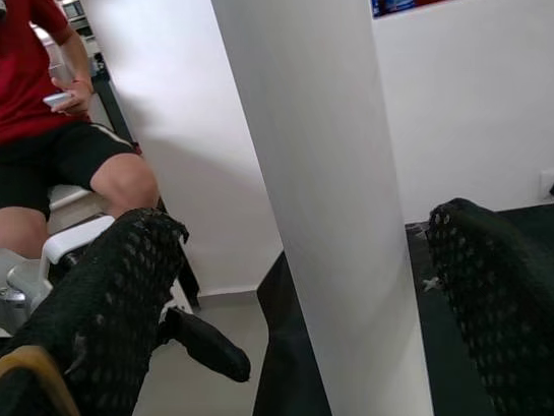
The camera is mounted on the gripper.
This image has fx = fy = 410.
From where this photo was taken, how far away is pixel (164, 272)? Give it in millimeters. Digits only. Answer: 87
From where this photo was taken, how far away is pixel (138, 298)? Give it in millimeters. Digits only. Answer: 75
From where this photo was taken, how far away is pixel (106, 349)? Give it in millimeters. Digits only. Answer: 65
